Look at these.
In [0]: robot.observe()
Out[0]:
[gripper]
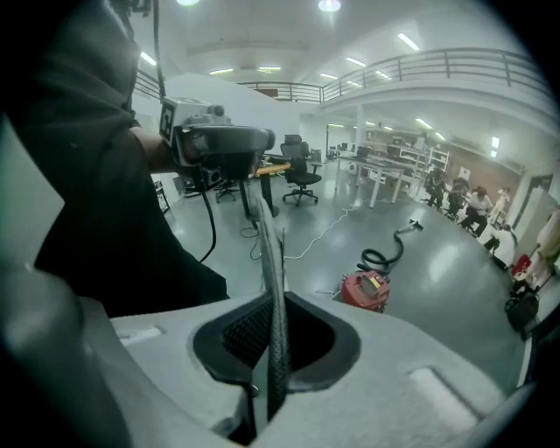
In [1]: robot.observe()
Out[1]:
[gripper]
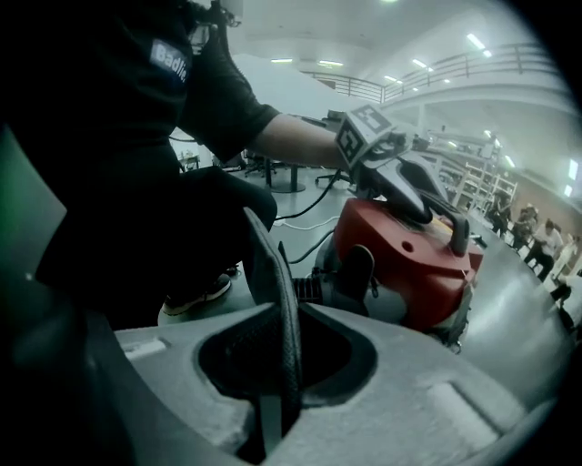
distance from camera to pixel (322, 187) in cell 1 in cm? 180.9
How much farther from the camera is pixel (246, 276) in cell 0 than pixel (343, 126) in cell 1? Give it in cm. 94.7
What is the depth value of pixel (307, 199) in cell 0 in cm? 236.2
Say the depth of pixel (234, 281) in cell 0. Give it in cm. 107.3
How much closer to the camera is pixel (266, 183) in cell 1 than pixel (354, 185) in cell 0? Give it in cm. 120.5
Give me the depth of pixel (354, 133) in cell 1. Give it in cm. 15.8
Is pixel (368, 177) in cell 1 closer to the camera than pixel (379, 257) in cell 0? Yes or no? yes
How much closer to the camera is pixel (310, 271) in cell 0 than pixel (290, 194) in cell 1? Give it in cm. 42.3
